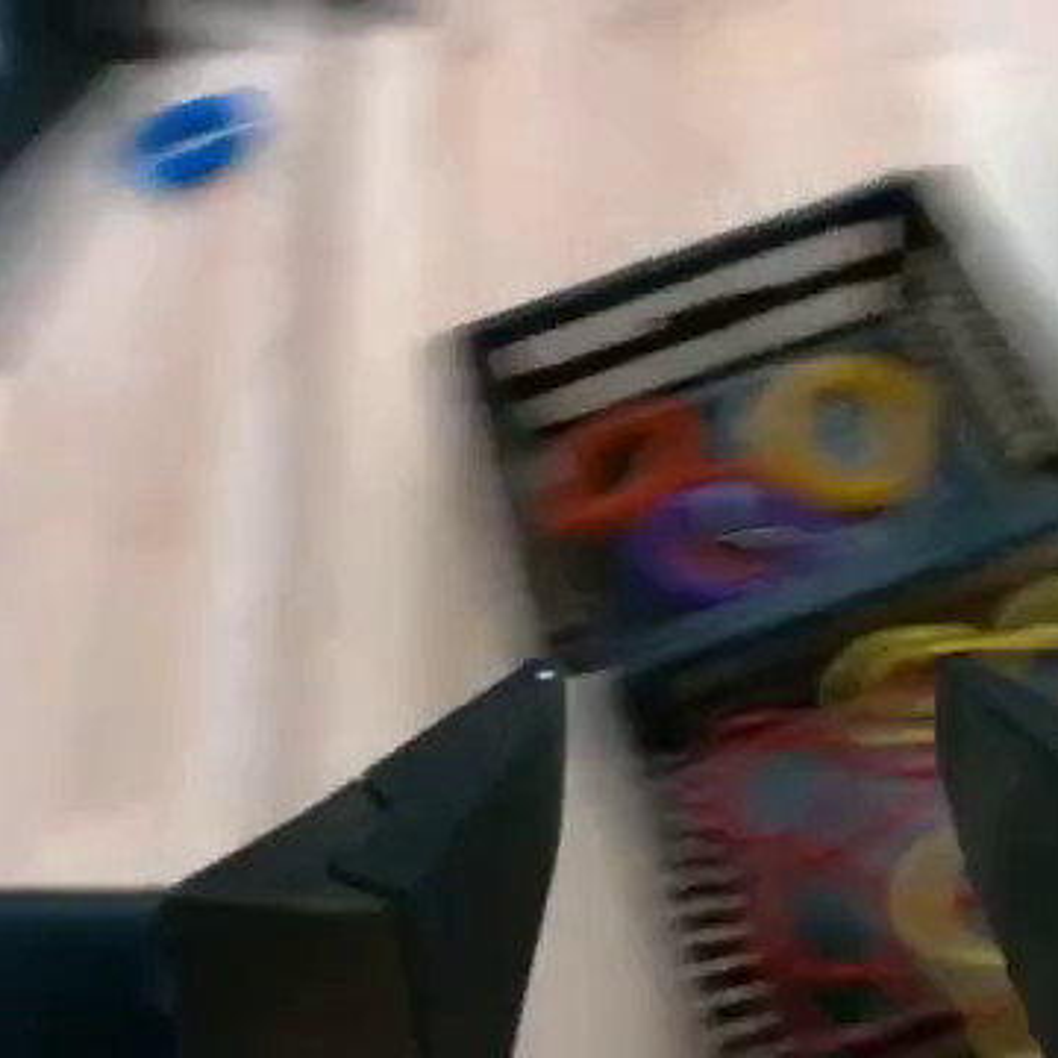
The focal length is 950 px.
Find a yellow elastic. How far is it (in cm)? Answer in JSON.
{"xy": [850, 486], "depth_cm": 28.6}
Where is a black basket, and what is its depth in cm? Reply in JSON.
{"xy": [833, 277], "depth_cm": 29.6}
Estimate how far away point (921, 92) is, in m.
0.361
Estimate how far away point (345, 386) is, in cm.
34.2
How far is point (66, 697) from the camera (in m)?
0.305
